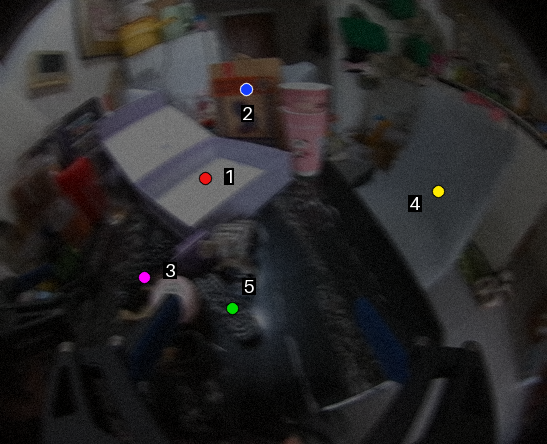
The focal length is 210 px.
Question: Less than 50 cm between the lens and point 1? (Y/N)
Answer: Y

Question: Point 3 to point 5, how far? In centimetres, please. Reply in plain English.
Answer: Straight-line distance, point 3 to point 5: 10.5 cm.

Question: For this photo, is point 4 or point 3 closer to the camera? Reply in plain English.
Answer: In the comparison between point 4 and point 3, the closer to the camera is point 3.

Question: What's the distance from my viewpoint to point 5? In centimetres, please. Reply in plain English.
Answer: Point 5 lies at roughly 21.6 cm from the camera.

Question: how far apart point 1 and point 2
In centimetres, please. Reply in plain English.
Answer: Straight-line distance, point 1 to point 2: 21.4 cm.

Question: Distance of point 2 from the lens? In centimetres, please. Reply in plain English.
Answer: The depth at point 2 is 36.6 cm.

